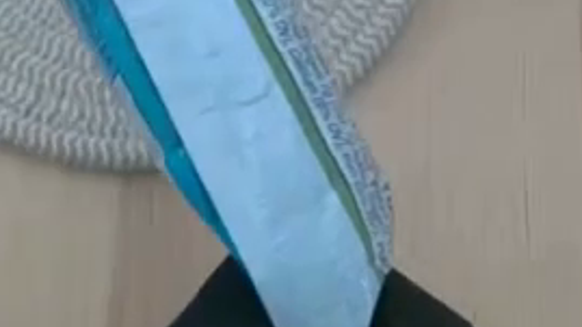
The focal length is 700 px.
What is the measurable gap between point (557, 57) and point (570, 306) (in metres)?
0.075

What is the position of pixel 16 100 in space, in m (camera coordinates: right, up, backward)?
(-0.086, 0.020, -0.214)

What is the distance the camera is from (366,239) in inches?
3.34

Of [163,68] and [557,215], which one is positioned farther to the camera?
[557,215]

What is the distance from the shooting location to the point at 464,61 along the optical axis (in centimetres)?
22.2

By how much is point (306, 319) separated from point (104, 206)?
14.4cm

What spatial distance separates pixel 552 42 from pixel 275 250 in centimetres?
16.9

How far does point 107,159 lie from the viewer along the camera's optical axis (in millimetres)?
210

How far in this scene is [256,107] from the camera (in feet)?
0.274

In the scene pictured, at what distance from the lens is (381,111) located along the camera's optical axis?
21.9 centimetres

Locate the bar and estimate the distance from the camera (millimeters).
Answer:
(191, 57), 84 millimeters

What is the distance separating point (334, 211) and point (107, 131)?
0.470ft

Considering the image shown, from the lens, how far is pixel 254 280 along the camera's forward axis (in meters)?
0.084

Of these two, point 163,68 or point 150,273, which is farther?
point 150,273

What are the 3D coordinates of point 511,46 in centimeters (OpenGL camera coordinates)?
(6.7, 3.6, -22.3)

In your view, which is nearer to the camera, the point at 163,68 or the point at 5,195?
the point at 163,68

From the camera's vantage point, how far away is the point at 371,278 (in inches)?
3.32

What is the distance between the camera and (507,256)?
20.9 centimetres
